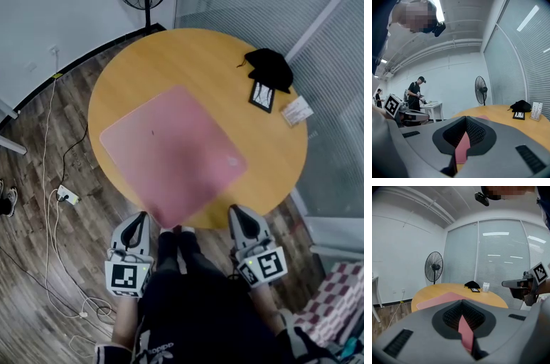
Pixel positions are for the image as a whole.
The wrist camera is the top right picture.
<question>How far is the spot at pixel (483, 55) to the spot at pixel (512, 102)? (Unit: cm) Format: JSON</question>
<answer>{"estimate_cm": 172}</answer>
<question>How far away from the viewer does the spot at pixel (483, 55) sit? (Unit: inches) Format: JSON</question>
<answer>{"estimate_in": 63}</answer>
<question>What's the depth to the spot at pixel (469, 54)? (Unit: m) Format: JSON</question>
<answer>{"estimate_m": 1.87}</answer>
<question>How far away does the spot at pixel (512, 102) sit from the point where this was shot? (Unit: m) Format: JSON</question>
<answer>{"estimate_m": 0.66}</answer>
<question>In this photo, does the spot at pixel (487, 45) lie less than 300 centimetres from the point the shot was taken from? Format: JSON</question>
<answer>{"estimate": true}</answer>
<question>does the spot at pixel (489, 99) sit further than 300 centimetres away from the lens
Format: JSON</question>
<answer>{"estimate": false}</answer>
